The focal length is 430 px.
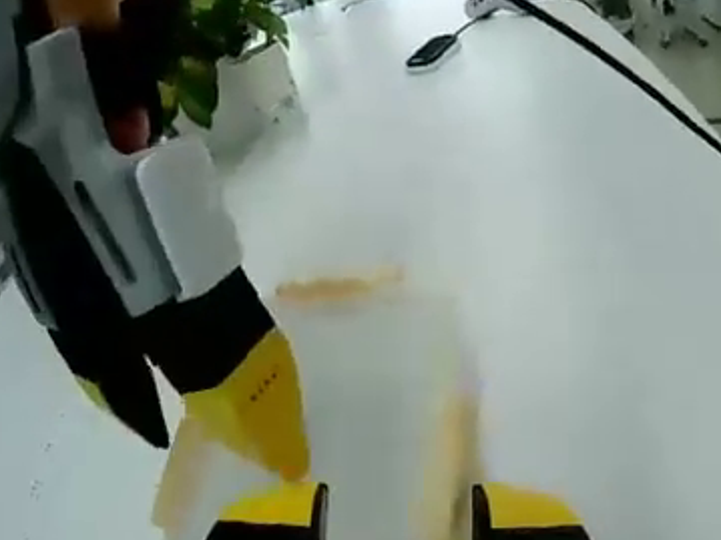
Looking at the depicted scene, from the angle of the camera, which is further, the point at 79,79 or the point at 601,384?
the point at 601,384

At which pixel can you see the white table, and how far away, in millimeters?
(629,314), 198 millimeters

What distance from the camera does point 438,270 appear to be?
27.3cm

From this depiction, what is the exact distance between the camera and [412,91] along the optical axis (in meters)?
0.488

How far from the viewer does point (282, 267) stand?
0.334 m

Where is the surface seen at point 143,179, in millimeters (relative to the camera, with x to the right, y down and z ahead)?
(-43, -18, 75)

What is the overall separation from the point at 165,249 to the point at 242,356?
3.4 cm

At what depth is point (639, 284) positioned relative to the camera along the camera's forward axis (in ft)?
0.682

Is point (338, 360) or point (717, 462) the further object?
point (338, 360)

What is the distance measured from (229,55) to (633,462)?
0.560 meters

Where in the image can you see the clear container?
(380, 474)

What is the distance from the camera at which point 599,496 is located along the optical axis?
0.145m

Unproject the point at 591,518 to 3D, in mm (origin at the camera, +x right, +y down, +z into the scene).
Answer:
(98, 108, 140)

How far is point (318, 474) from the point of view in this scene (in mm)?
206

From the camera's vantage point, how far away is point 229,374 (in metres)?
0.099

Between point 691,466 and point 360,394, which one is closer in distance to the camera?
point 691,466

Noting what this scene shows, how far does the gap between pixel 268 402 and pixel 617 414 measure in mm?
161

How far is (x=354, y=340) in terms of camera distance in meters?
0.259

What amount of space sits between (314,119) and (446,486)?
0.470 meters
